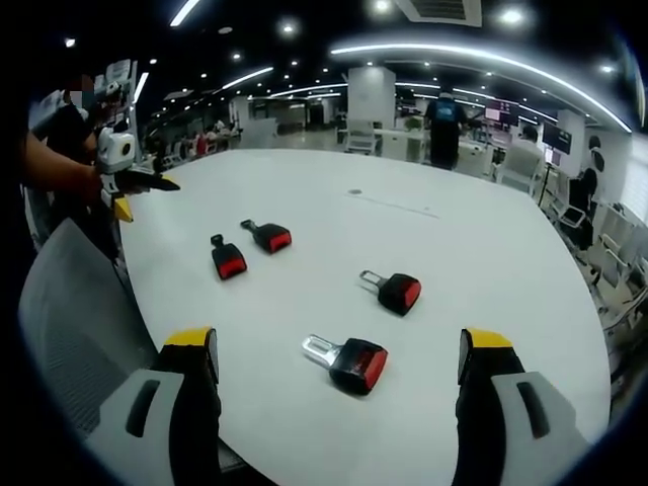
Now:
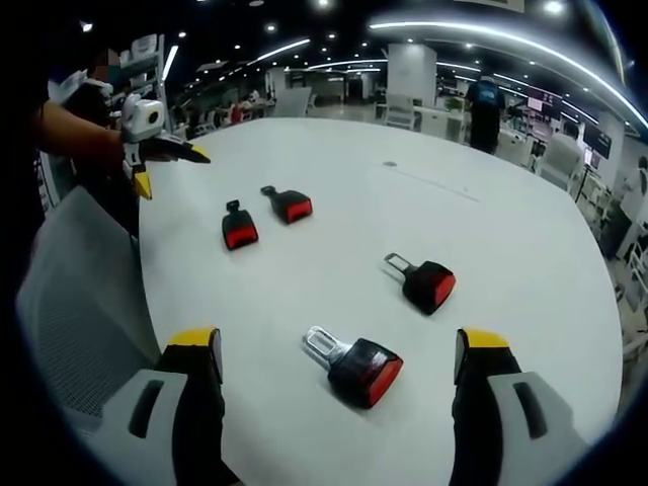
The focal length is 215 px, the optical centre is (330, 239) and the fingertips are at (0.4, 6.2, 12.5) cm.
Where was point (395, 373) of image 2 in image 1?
[383, 361]
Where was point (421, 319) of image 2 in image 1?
[396, 319]
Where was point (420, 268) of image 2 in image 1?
[390, 280]
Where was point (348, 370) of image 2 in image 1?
[344, 364]
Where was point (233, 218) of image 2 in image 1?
[221, 251]
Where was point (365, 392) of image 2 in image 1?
[361, 379]
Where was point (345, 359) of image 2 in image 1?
[340, 357]
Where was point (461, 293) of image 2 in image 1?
[429, 296]
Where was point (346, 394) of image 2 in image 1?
[345, 384]
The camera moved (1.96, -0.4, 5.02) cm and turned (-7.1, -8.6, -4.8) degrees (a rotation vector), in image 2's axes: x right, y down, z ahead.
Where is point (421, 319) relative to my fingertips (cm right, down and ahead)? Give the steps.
Same point in image 1: (396, 319)
Lens distortion: significant, but it mostly cancels in the depth
With the camera's turn undone = (396, 319) rotated by (7.1, 8.6, 4.8) degrees = (424, 300)
Disparity in y = 300 - 319 = -19 px
Pixels from centre = 300 - 239 = 61 px
Depth = (focal length × move down - pixels from centre × move ahead) / disparity = (215 × (-0.4) - 61 × 5.02) / (-19) = (-86 - 306.22) / (-19) = -392.22 / (-19) = 20.6 cm
Right of the camera ≈ 9.9 cm
Down from the camera ≈ 8.7 cm
From the fingertips = (right, down, depth) - fingertips = (9.9, 8.7, 20.6) - (0.4, 6.2, 12.5) = (9.5, 2.5, 8.1) cm
Is that point where the fingertips would close? no
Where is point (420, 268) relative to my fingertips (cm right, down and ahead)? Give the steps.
Same point in image 1: (390, 280)
Lens distortion: small
With the camera's turn undone = (390, 280) rotated by (7.1, 8.6, 4.8) degrees = (422, 261)
Disparity in y = 261 - 268 = -7 px, too small to triangulate
Depth ≈ 23.5 cm
Right of the camera ≈ 10.6 cm
Down from the camera ≈ 3.4 cm
From the fingertips = (right, down, depth) - fingertips = (10.6, 3.4, 23.5) - (0.4, 6.2, 12.5) = (10.2, -2.8, 11.0) cm
Is that point where the fingertips would close? no
